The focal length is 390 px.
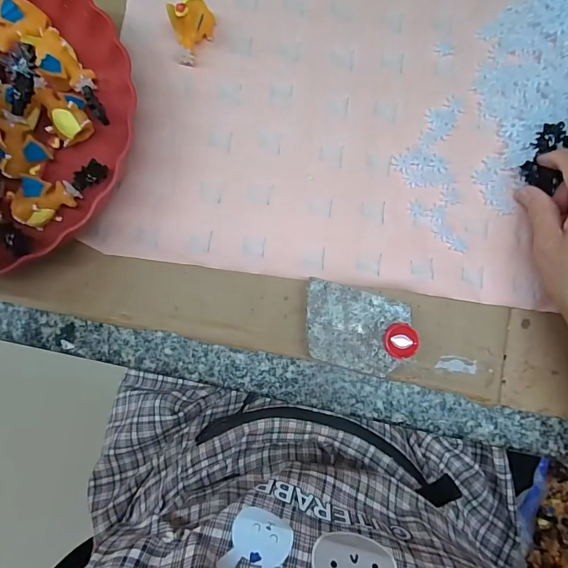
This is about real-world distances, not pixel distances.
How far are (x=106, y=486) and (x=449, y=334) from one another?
34.5cm

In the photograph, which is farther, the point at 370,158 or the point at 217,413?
the point at 217,413

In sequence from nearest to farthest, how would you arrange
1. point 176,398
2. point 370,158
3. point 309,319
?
point 309,319, point 370,158, point 176,398

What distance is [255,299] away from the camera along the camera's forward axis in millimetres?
313

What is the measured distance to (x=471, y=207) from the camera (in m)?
0.319

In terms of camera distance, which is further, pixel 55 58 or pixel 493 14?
pixel 493 14

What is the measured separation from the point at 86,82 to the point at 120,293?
6.79 inches

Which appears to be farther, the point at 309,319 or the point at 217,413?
the point at 217,413

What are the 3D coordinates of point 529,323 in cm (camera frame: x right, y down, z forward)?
(20.0, 3.2, 31.3)

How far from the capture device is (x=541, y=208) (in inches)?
11.73

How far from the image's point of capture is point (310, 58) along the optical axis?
1.098 ft

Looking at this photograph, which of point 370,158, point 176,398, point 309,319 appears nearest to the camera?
point 309,319

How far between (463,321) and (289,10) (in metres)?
0.306

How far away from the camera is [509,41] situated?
334mm

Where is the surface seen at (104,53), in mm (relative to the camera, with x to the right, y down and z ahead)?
(-145, -186, 314)

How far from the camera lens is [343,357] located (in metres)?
0.292

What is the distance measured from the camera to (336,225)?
319 millimetres

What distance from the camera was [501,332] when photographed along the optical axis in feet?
1.030

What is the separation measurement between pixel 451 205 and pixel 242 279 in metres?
0.183

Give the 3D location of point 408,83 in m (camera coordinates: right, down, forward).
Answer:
(0.108, -0.173, 0.333)

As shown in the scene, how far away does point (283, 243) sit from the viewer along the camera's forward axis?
0.317m

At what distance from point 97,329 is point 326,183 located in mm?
224

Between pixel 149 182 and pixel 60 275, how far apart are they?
103 mm
